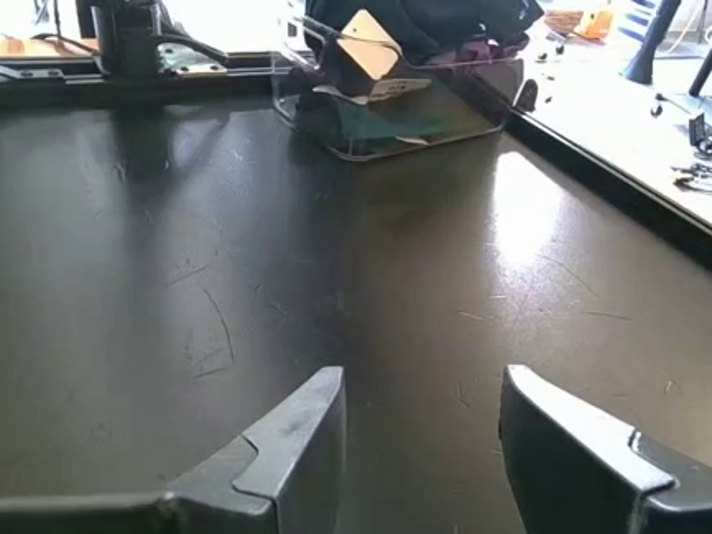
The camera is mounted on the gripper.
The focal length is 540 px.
Q1. Move the jaws to point at the pale tag seen at <365, 46>: how far each way? A rough figure will do. Answer in a sentence.
A1. I'd say 20 mm to the left and 93 mm up.

Q2. Checking: how far is the pale tag seen at <365, 46> from my camera right now? A rough figure will do. Tell me briefly.
A2. 431 mm, roughly.

